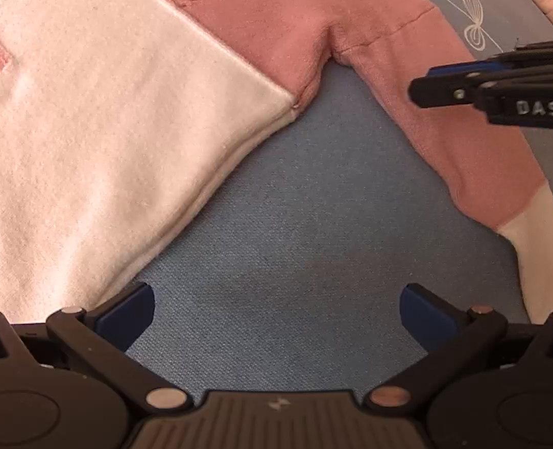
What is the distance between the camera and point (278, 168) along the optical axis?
0.207 metres

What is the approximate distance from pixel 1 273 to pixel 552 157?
462 mm

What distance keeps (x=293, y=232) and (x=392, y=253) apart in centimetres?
6.2

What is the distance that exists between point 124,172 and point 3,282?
0.082 m

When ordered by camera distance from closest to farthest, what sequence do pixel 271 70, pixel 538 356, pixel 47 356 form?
pixel 538 356, pixel 47 356, pixel 271 70

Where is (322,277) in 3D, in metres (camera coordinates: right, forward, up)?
(0.024, 0.196, -0.028)

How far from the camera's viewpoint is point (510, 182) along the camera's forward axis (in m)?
0.258

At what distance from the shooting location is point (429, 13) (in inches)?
11.42

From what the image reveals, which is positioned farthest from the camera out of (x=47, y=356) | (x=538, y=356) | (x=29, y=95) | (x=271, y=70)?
(x=271, y=70)

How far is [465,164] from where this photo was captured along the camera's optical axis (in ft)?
0.806

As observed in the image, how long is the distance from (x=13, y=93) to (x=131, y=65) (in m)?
0.072

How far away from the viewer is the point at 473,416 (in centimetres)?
5.0

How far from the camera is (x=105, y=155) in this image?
175 millimetres

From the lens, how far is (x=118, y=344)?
114 mm

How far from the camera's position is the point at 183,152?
0.614 ft

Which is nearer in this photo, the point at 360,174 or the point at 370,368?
the point at 370,368

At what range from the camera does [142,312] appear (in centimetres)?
13.4

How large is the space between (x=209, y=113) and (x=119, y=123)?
0.160 ft

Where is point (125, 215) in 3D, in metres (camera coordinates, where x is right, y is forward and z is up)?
(-0.070, 0.168, 0.003)

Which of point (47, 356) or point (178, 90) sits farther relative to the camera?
point (178, 90)

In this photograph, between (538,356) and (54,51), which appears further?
(54,51)

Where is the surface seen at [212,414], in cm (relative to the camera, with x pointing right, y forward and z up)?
(-1.0, 5.5, -3.1)

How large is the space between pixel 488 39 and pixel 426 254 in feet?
0.992
